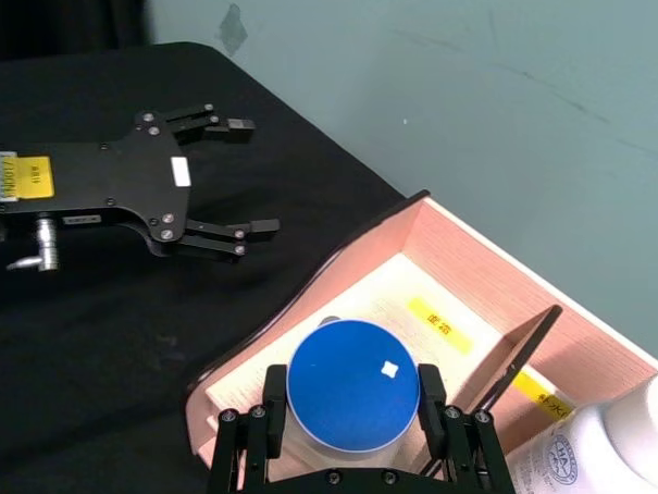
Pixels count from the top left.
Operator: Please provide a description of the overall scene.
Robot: A black gripper holds a container with a blue lid above a light wooden box that has a divider and yellow labels. A white container stands in the lower right corner, and a second black robotic gripper is visible on the left. A black cloth lies beneath the equipment, beside a pale blue-green surface.
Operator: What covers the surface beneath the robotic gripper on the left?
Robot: The surface is covered with a black cloth.
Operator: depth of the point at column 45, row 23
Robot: ~749 mm.
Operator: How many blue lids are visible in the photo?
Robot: There is one blue lid visible.
